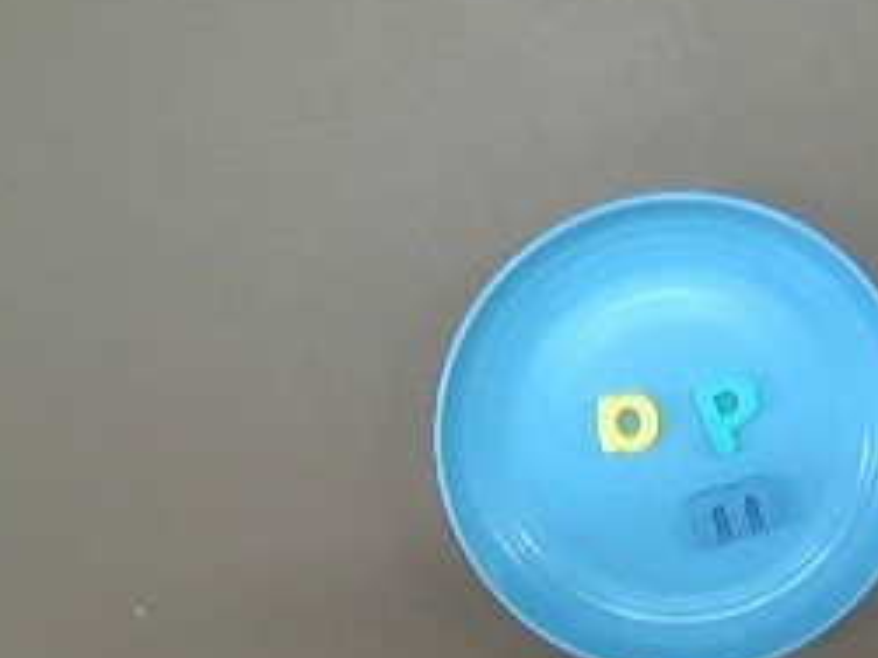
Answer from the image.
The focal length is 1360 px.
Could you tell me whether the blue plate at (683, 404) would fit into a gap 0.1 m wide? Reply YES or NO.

NO.

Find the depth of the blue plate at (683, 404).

0.562 m.

